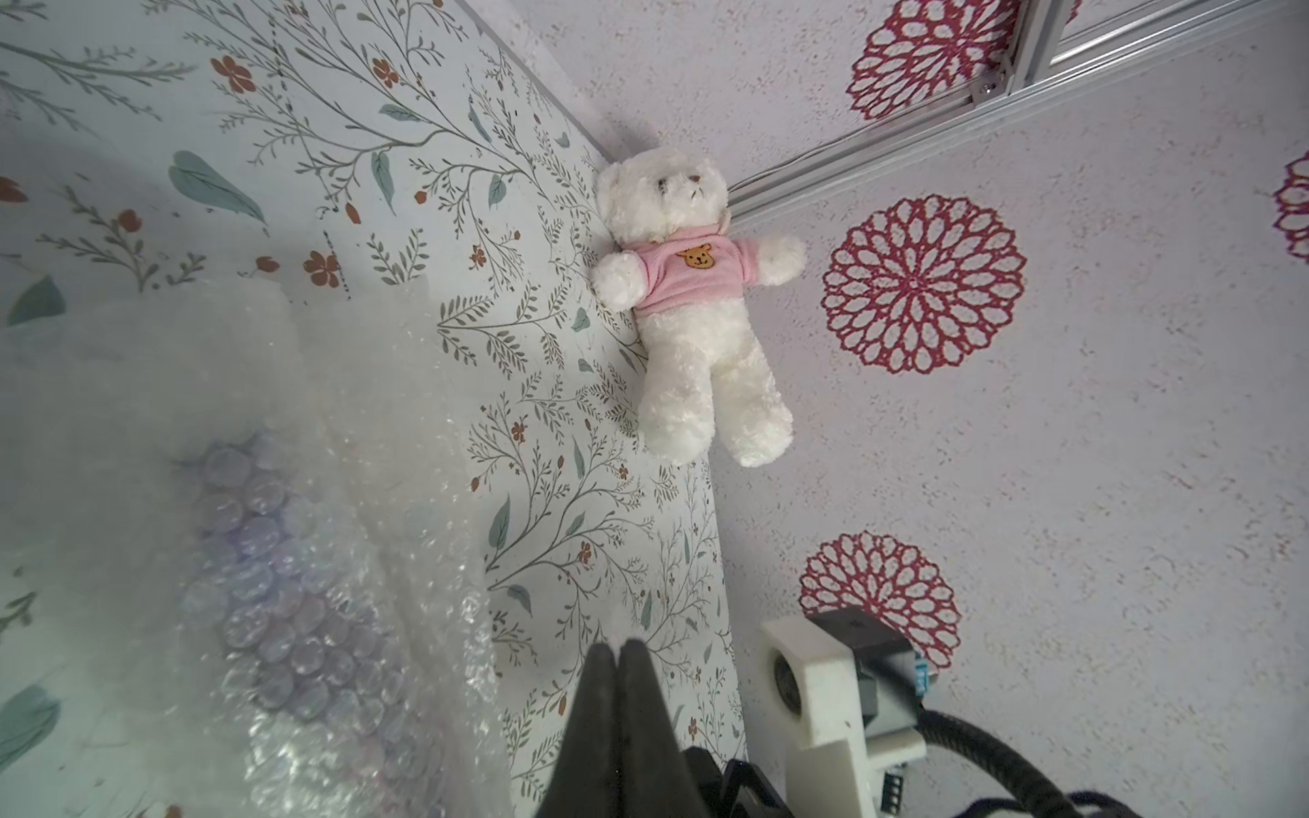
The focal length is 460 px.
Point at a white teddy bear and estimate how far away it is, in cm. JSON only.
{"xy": [679, 274], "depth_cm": 44.1}
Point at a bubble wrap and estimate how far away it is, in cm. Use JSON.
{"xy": [234, 526], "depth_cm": 13.9}
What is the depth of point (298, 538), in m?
0.15
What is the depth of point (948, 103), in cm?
53.8
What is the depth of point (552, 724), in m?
0.28
